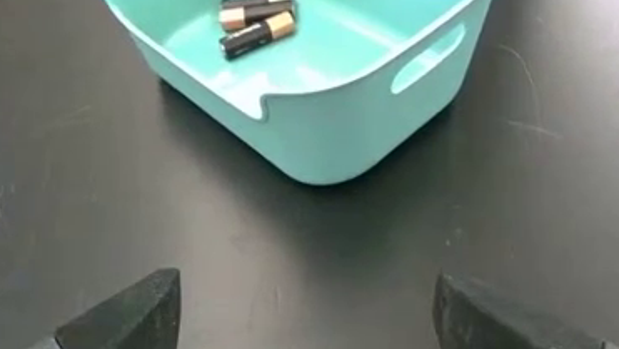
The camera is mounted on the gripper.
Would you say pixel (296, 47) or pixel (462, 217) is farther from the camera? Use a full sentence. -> Between pixel (296, 47) and pixel (462, 217), the object deeper in the scene is pixel (296, 47).
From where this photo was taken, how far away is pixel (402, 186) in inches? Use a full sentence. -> The distance between the lens and pixel (402, 186) is 12.0 inches.
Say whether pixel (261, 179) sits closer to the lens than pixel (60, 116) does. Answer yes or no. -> Yes.
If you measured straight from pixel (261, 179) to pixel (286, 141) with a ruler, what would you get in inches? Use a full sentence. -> distance from pixel (261, 179) to pixel (286, 141) is roughly 2.1 inches
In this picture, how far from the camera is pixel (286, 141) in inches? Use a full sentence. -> From the viewpoint of this photo, pixel (286, 141) is 10.6 inches away.
